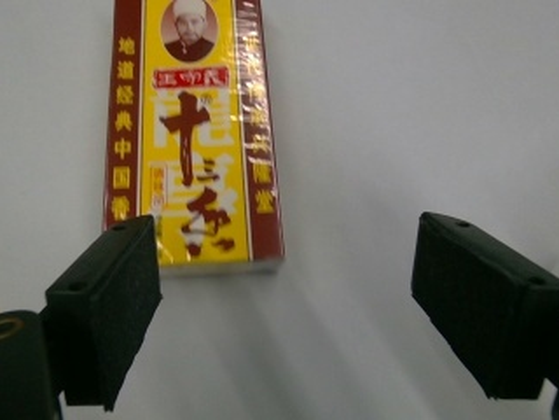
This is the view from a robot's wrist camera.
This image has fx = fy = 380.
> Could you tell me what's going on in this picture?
A yellow and dark red box with Chinese writing and a portrait of a man lies on a pale, plain surface. Two dark gripper jaws reach in from the lower left and lower right, with open space between them. The box is toward the upper left, and its top is cut off by the edge of the photo.
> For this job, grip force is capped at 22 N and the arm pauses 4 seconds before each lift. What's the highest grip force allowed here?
The grip force is capped at 22 N.
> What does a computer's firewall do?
It monitors network traffic and blocks connections that its rules don't allow.
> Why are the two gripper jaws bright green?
They aren't green; both gripper jaws are black.
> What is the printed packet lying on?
A plain pale grey surface
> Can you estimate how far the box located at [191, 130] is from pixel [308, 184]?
5.3 cm
